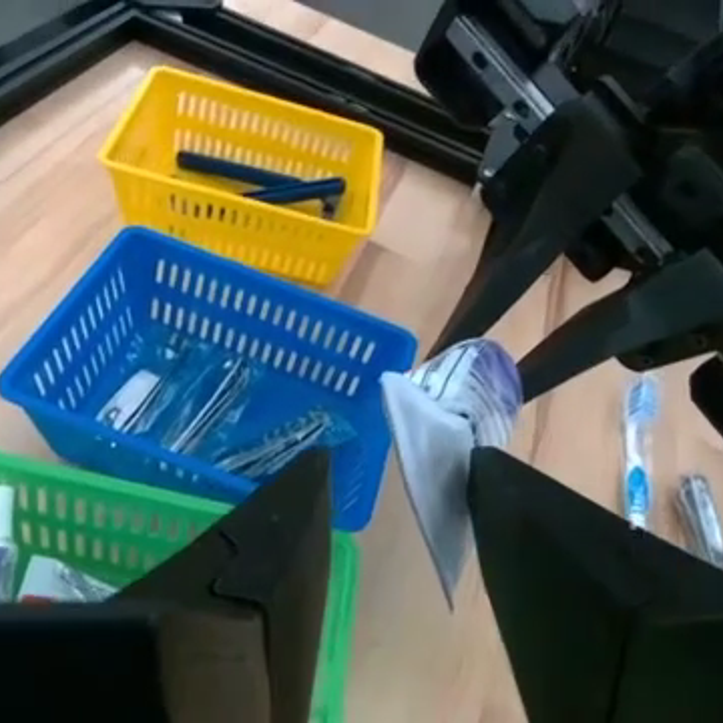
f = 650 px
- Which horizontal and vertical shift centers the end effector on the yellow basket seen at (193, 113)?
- left by 111 mm, then up by 67 mm
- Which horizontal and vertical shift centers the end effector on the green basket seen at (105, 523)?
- left by 99 mm, then down by 80 mm
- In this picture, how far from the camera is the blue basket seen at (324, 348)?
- approx. 333 mm
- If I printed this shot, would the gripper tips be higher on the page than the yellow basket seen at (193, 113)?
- no
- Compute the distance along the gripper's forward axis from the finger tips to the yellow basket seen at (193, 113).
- approx. 361 mm
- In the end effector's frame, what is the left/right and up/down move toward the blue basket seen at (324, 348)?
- left by 21 mm, then down by 49 mm
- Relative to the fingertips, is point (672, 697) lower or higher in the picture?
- lower
